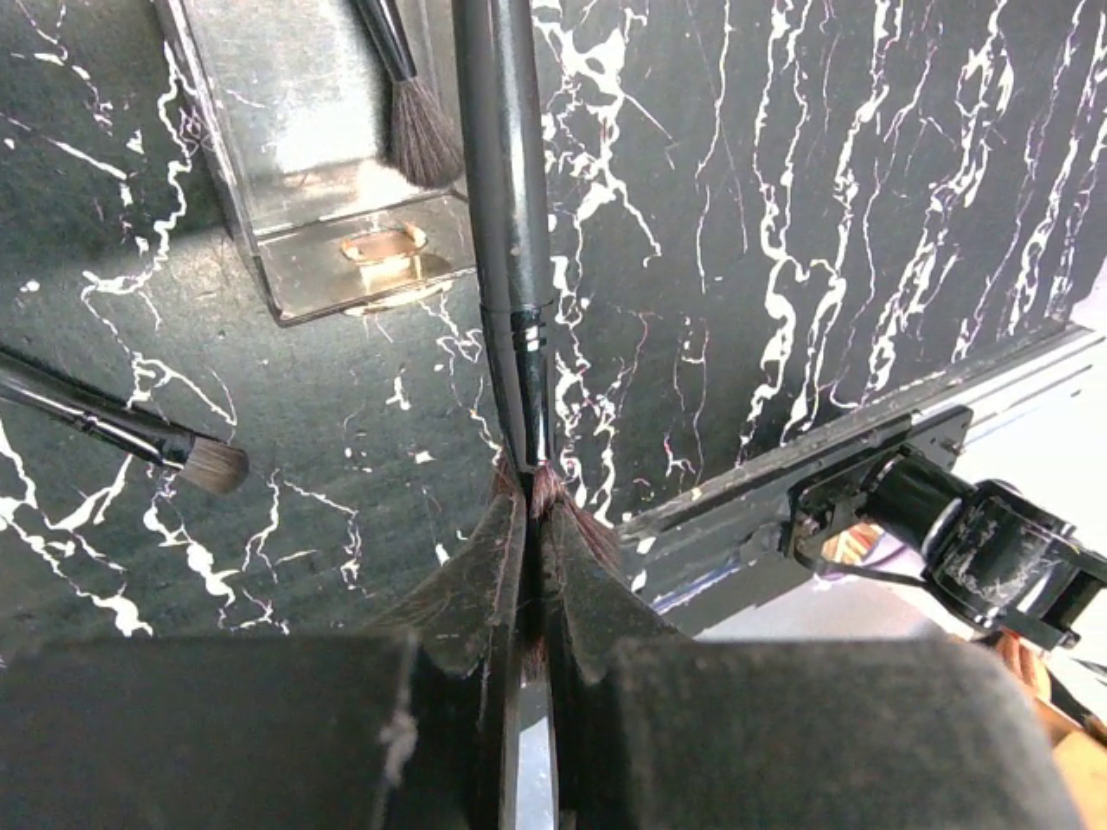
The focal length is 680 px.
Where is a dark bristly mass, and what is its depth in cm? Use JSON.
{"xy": [428, 156], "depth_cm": 23.6}
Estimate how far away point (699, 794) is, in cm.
2.9
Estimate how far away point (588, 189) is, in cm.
27.5
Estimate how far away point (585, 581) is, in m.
0.091
